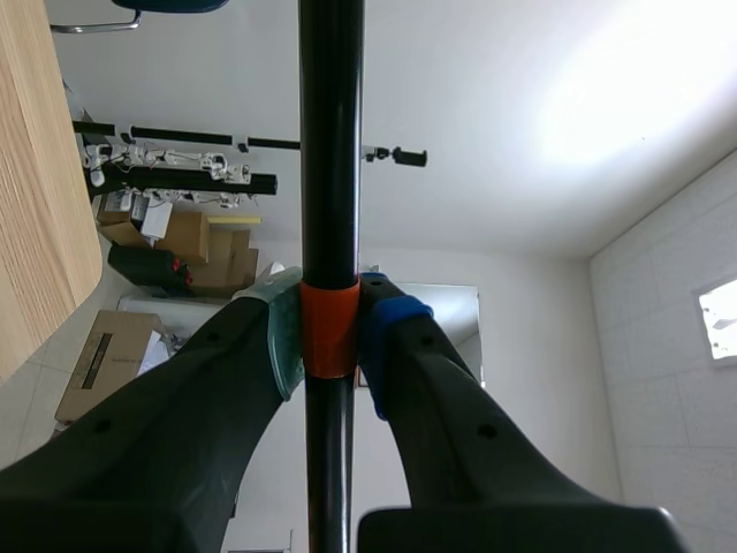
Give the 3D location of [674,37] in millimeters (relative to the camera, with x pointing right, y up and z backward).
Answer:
(797, 632, -1187)

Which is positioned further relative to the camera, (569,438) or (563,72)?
(569,438)

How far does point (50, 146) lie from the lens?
1.475 feet

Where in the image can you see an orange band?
(331,312)

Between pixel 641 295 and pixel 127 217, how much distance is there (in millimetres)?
2164

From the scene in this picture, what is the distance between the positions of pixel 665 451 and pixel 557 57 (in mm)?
1547

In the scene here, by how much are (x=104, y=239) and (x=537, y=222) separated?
1.86 m

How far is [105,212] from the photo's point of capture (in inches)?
67.17

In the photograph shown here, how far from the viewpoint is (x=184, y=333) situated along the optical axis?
1.96 meters

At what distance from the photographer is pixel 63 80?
4.539 ft

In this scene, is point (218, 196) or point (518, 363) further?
point (518, 363)

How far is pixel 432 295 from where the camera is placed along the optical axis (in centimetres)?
234.9

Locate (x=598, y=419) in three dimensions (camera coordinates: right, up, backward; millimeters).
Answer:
(1071, -703, -2151)

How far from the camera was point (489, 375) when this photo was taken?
2.22 meters

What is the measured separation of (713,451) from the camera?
1.54 m

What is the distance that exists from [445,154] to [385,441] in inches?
51.87

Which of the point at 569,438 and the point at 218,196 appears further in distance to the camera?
the point at 569,438

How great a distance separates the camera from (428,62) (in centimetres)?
130.6
